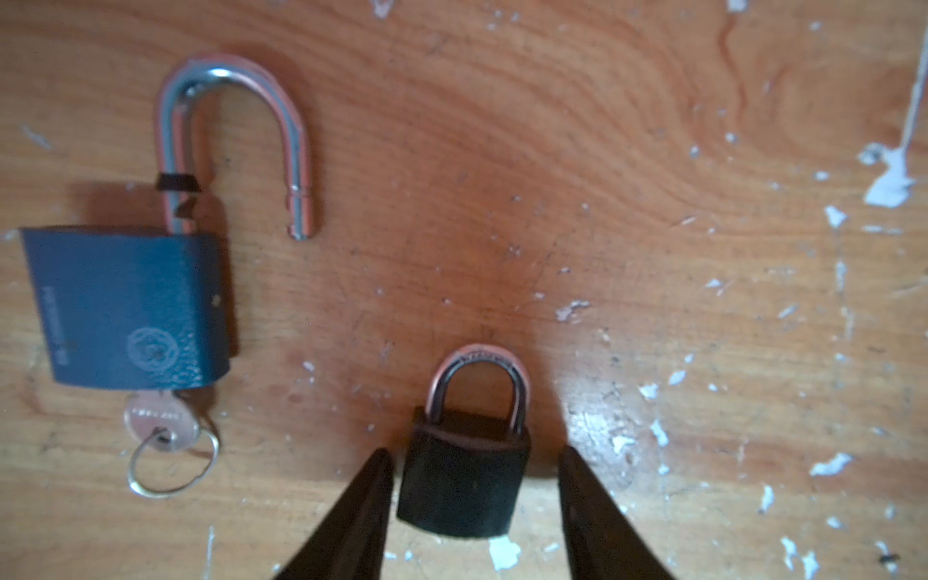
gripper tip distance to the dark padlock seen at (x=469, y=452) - 1.9cm
